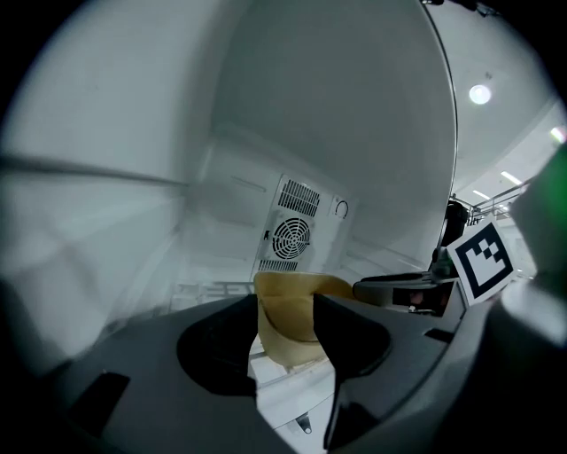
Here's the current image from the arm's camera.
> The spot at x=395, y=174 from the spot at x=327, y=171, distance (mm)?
112 mm
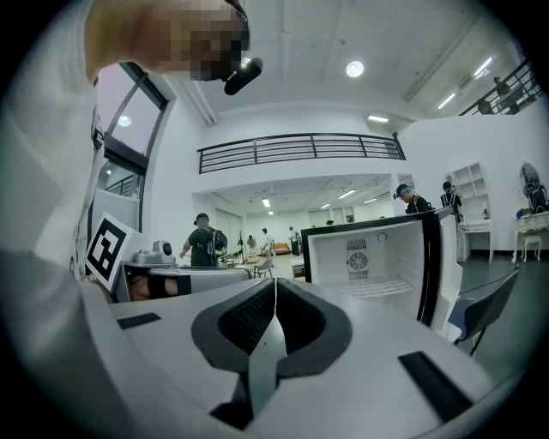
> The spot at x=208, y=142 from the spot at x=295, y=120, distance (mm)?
2498 mm
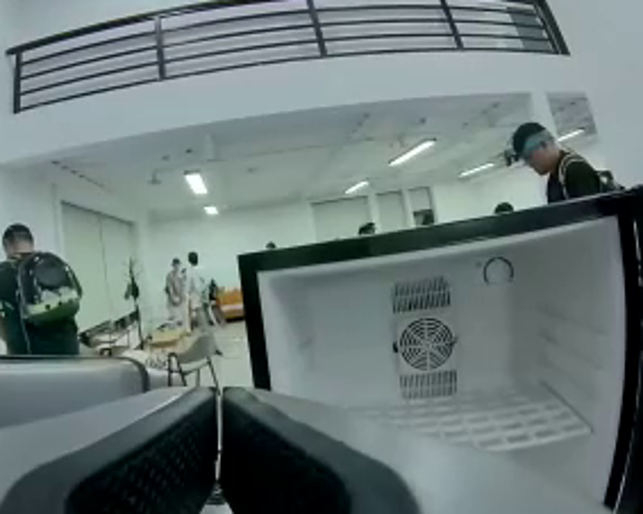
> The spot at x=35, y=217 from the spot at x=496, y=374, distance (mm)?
3978 mm
